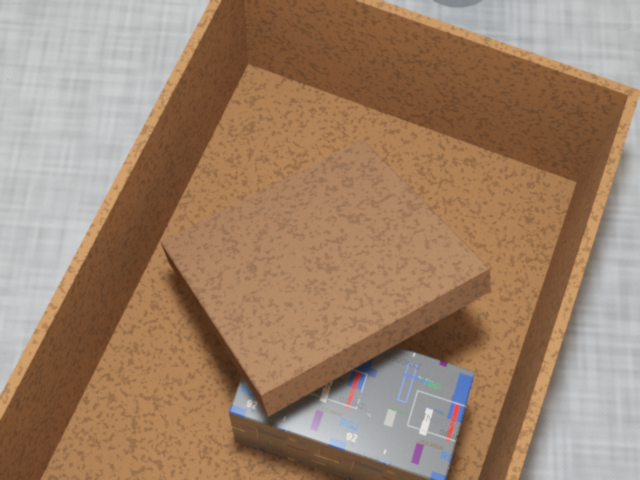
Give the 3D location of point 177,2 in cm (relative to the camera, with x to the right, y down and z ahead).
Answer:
(-10.6, -17.7, 76.6)

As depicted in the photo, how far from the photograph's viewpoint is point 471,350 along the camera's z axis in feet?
2.185

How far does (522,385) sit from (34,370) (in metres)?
0.271

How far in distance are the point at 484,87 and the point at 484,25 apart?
5.03 inches

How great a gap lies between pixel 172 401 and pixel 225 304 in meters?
0.111

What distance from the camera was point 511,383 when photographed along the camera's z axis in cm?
65.0

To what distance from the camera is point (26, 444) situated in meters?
0.576

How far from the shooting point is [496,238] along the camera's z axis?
0.697 metres

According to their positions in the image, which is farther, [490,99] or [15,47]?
[15,47]

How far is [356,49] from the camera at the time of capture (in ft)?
2.213

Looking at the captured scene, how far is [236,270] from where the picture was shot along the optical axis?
58.3cm

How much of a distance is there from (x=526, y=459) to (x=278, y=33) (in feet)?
1.054

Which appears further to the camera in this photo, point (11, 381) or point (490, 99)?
point (490, 99)

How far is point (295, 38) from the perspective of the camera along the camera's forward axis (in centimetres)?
69.1

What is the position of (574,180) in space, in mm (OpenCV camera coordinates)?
(176, -41, 715)

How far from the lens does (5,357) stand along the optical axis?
657 mm

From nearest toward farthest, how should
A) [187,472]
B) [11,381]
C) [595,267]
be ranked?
[11,381], [187,472], [595,267]

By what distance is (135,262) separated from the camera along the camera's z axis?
0.652 meters

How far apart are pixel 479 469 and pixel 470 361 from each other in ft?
0.226

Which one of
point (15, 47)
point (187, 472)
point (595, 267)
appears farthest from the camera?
point (15, 47)

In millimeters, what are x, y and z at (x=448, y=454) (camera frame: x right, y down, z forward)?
(70, 116, 559)

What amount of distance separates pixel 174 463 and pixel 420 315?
191 millimetres
